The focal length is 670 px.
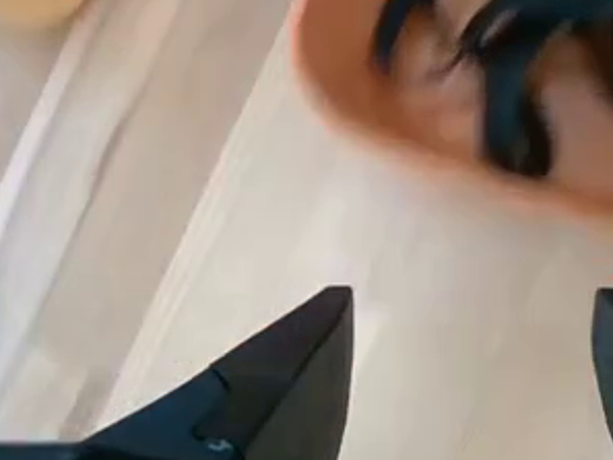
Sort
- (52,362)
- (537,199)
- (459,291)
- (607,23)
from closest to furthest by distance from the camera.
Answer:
1. (537,199)
2. (607,23)
3. (459,291)
4. (52,362)

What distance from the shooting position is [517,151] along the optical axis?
23.4 centimetres

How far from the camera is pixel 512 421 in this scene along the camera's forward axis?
9.72 inches

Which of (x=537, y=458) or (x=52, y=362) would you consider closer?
(x=537, y=458)

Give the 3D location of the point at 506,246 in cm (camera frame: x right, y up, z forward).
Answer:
(7.7, -0.6, 25.0)

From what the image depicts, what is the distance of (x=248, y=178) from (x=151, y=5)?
9.0cm

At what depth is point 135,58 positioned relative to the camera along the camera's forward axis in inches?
11.84

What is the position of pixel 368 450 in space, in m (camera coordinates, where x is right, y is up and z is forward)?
(0.025, -0.086, 0.263)

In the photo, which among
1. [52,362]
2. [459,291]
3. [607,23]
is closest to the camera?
[607,23]

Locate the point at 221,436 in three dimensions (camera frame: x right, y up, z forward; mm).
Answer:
(-8, -21, 70)

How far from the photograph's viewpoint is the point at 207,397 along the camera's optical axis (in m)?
0.072

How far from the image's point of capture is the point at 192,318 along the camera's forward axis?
0.942 feet

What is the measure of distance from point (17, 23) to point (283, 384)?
28.3 cm

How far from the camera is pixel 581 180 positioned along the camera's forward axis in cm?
23.9

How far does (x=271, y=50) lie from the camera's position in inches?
11.12

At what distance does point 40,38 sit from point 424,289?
20.6 cm

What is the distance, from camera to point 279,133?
0.279 meters

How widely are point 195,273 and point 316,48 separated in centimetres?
12.3

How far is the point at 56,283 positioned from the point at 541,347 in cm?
20.6

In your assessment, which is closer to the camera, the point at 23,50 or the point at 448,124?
the point at 448,124

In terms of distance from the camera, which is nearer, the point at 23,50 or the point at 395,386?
the point at 395,386

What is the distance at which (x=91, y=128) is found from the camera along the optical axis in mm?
305
